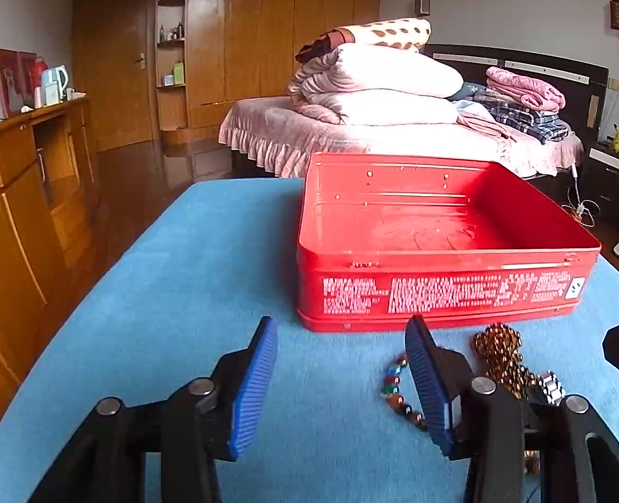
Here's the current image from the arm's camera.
i need the depth for the wooden wardrobe wall at (x=245, y=18)
The wooden wardrobe wall at (x=245, y=18) sits 271.6 cm from the camera.
Is pixel (x=430, y=163) or is the blue table at (x=181, y=302) the farther one from the camera?
In this photo, of pixel (x=430, y=163) and the blue table at (x=181, y=302), the more distant one is pixel (x=430, y=163).
Pixel (x=277, y=382) is how far from the camera?
Pixel (x=277, y=382) appears at a camera distance of 19.5 cm.
What's the 3D distance the blue table at (x=181, y=302) to the wooden wardrobe wall at (x=245, y=18)?
Going straight from the blue table at (x=181, y=302) to the wooden wardrobe wall at (x=245, y=18) covers 348.6 cm.
Out of pixel (x=237, y=123) and pixel (x=337, y=441), which is closer in?
Between pixel (x=237, y=123) and pixel (x=337, y=441), the one more in the foreground is pixel (x=337, y=441).
Tell me the distance between the camera and pixel (x=64, y=266).
The estimated depth of pixel (x=64, y=266) from the camera is 112.5 cm.
